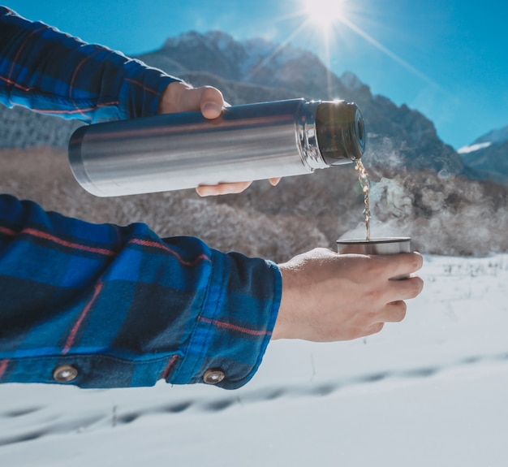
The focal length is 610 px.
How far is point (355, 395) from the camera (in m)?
0.82
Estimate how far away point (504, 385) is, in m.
0.81
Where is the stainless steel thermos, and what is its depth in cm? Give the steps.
Position in the image: (215, 145)
Edge pixels: (71, 162), (363, 128)
Size in the image = √((363 − 71)² + (162 − 128)²) = 294 px
Physical size ≈ 30.1 cm
Distance from the camera = focal length × physical size / size in the image = 610 × 30.1 / 294 = 62.5 cm
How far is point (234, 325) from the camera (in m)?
0.46
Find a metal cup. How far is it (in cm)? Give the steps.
Position in the image: (376, 247)
Edge pixels: (337, 244), (411, 249)
Size in the image = √((411 − 337)² + (249 − 244)²) = 74 px
Physical size ≈ 6.4 cm
Distance from the camera = focal length × physical size / size in the image = 610 × 6.4 / 74 = 52.8 cm
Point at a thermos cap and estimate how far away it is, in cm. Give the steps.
Position in the image: (340, 131)
Edge pixels: (335, 101), (343, 162)
Size in the image = √((343 − 335)² + (162 − 101)²) = 62 px
Physical size ≈ 5.6 cm
Distance from the camera = focal length × physical size / size in the image = 610 × 5.6 / 62 = 55.1 cm
